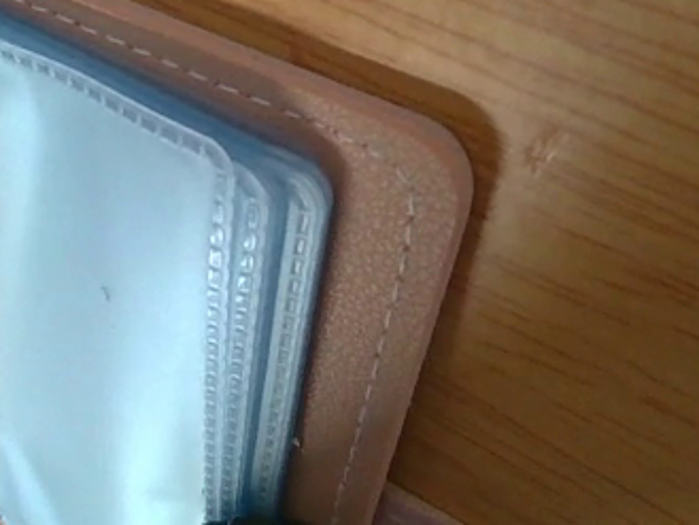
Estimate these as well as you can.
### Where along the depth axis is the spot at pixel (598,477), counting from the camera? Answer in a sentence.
The camera sees the spot at pixel (598,477) at a depth of 71 mm.

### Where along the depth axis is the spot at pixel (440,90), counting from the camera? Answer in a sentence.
The camera sees the spot at pixel (440,90) at a depth of 60 mm.

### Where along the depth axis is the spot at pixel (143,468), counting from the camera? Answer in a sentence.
The camera sees the spot at pixel (143,468) at a depth of 94 mm.

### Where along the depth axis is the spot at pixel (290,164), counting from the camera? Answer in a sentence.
The camera sees the spot at pixel (290,164) at a depth of 64 mm.

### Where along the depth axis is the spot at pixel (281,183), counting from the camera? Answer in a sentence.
The camera sees the spot at pixel (281,183) at a depth of 65 mm.

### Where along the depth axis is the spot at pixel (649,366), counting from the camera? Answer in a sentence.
The camera sees the spot at pixel (649,366) at a depth of 63 mm.

